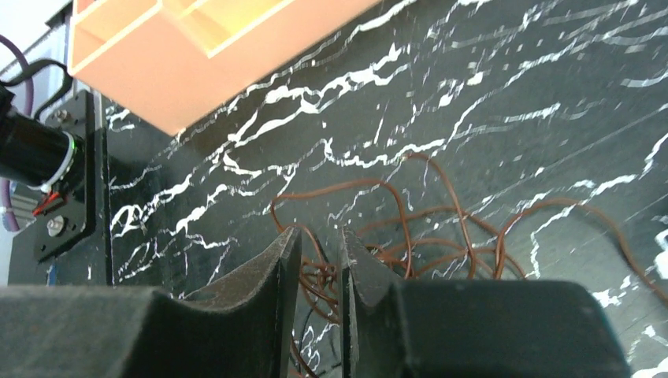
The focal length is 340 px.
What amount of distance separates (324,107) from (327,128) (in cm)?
1.9

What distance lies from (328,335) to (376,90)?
159 millimetres

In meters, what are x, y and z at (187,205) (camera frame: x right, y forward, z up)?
(-0.115, 0.267, -0.010)

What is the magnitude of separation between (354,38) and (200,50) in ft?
0.38

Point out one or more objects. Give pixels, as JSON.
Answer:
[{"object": "reddish-brown cable", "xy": [317, 277]}]

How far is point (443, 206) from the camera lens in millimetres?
188

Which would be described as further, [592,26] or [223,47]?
[223,47]

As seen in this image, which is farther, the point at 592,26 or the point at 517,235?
the point at 592,26

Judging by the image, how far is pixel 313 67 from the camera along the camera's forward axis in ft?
0.87

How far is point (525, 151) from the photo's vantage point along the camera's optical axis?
0.593ft

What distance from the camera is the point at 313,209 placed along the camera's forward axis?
220 millimetres

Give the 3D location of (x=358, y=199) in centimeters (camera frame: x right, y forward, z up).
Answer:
(1.4, 21.0, -0.4)

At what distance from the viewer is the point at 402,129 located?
215mm

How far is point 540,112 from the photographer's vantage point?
0.18 metres

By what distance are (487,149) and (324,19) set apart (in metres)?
0.16

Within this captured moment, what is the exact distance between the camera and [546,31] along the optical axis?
20.1cm

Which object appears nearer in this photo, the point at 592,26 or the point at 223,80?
the point at 592,26

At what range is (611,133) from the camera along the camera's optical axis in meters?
0.17
